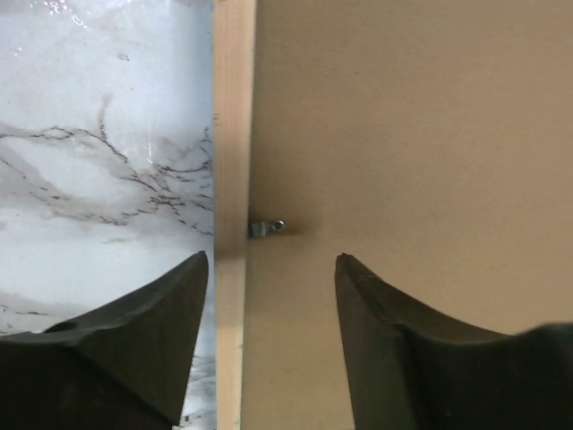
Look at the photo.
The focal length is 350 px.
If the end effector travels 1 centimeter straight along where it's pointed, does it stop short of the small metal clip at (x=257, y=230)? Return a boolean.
true
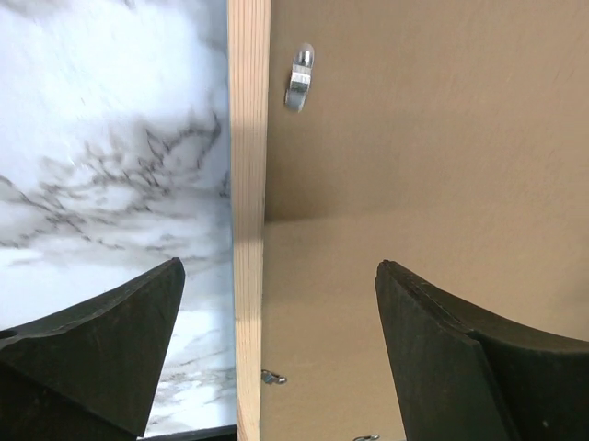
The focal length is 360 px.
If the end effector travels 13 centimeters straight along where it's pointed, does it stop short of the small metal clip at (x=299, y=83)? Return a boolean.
false
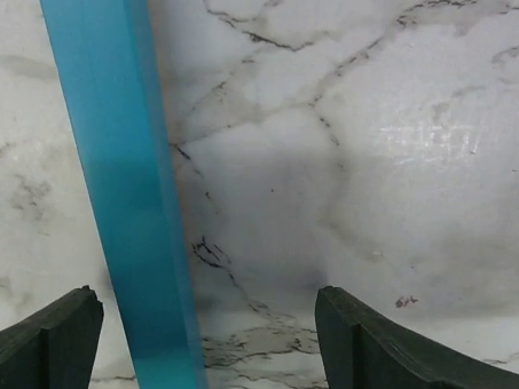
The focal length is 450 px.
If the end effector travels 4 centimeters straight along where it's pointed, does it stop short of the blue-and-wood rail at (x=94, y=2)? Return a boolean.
false
